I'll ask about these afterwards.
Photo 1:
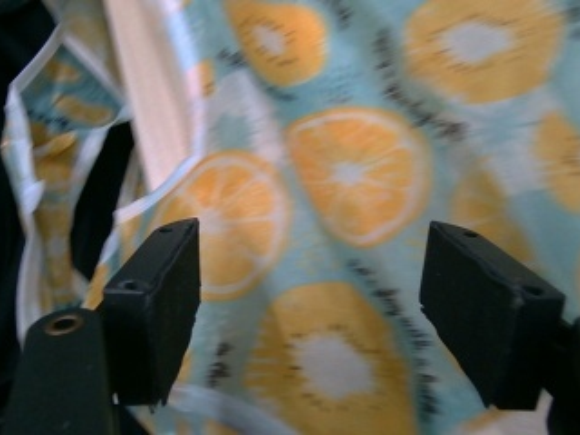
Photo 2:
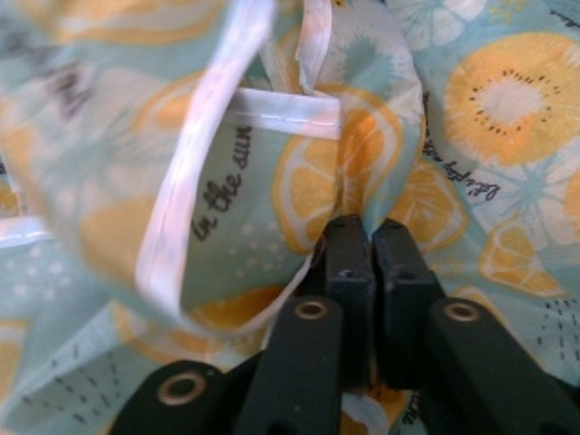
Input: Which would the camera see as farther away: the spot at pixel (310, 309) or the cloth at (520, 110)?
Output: the cloth at (520, 110)
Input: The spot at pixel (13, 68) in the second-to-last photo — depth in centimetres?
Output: 21.9 cm
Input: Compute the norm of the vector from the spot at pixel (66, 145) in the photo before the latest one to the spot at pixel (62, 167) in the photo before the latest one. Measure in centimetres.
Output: 1.2 cm
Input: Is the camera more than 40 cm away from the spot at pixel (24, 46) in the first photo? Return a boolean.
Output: false
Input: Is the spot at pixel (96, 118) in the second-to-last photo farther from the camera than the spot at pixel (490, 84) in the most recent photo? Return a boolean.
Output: true
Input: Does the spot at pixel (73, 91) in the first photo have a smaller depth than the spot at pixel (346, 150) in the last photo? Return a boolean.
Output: false
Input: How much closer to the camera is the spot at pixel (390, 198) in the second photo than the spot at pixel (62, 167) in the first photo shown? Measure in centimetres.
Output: 10.3 cm
